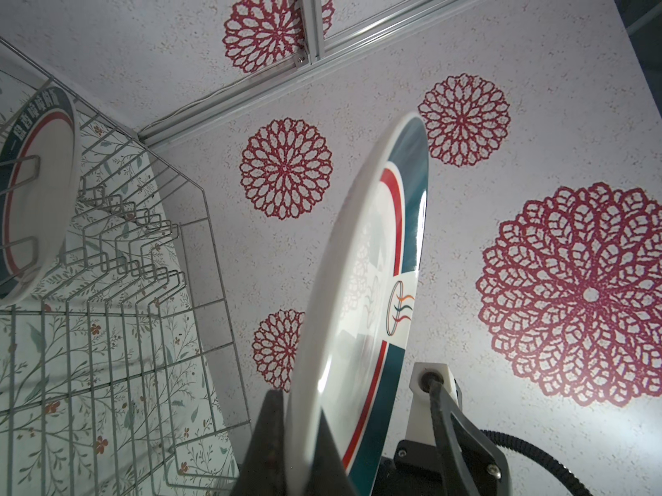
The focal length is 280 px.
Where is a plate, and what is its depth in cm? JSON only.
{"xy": [31, 211], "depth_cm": 25.9}
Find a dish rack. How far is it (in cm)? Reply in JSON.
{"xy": [78, 405], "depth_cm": 31.6}
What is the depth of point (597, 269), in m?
0.504
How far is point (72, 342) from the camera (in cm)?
33.2
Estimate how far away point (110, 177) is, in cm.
46.7
